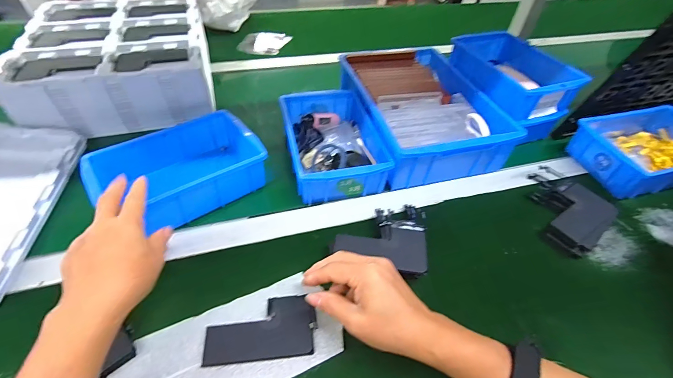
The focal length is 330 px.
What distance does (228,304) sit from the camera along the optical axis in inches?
14.24

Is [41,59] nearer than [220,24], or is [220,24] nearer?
[41,59]

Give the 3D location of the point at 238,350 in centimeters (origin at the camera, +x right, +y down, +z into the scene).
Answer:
(-9.8, 16.2, 32.9)

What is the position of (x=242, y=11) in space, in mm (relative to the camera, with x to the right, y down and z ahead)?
(-241, -457, 845)

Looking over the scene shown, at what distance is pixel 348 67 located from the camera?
58.7cm

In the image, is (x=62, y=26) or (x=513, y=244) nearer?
(x=513, y=244)

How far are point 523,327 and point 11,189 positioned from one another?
25.81 inches

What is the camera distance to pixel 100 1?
672mm

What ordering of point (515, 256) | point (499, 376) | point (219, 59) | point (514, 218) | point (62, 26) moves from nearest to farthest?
point (499, 376) < point (515, 256) < point (514, 218) < point (62, 26) < point (219, 59)

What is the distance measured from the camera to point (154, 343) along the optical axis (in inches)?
12.96

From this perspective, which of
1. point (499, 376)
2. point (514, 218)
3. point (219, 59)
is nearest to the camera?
point (499, 376)

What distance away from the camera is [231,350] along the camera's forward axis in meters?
0.328

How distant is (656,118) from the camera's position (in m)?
0.619

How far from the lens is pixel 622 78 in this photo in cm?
51.1

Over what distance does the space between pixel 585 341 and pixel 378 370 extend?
0.768ft

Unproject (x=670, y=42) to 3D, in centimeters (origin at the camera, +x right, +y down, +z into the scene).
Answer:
(46.5, -20.4, 45.7)

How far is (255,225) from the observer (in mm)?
440

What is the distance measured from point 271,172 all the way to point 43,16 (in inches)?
20.42

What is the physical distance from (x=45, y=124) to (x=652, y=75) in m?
0.970

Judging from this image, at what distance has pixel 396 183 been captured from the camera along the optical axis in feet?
1.609

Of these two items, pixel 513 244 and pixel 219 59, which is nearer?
pixel 513 244

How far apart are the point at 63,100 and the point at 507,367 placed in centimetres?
65.3

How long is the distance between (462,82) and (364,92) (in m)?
0.194
